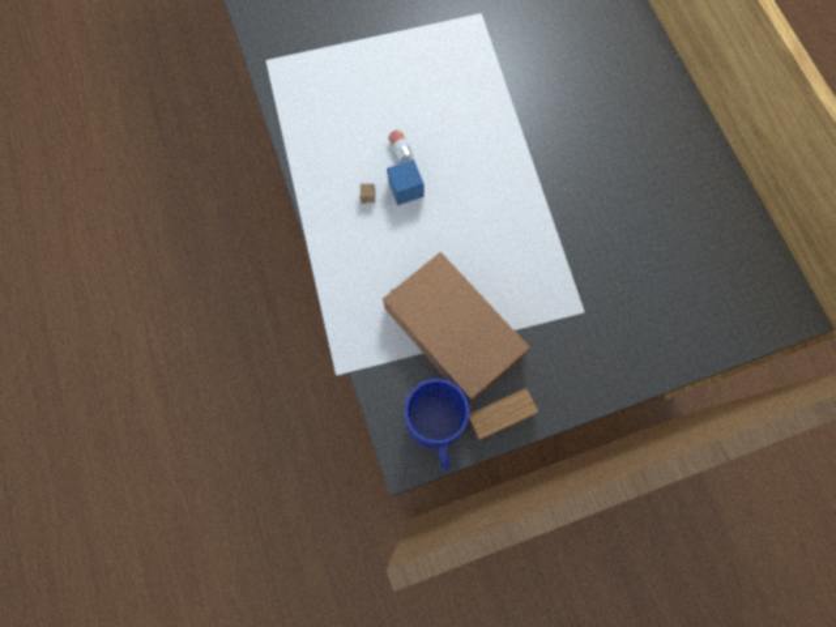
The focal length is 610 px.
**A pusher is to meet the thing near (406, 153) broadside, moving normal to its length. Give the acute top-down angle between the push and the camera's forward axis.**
65 deg

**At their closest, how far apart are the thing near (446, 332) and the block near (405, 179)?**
12 cm

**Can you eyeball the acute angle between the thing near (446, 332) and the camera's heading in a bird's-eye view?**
39 deg

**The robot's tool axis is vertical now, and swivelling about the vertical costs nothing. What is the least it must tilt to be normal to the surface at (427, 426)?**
0 deg

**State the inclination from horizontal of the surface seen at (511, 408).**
0 deg

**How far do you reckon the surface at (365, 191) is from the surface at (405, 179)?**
7 cm

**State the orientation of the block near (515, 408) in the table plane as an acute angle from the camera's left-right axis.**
24 deg

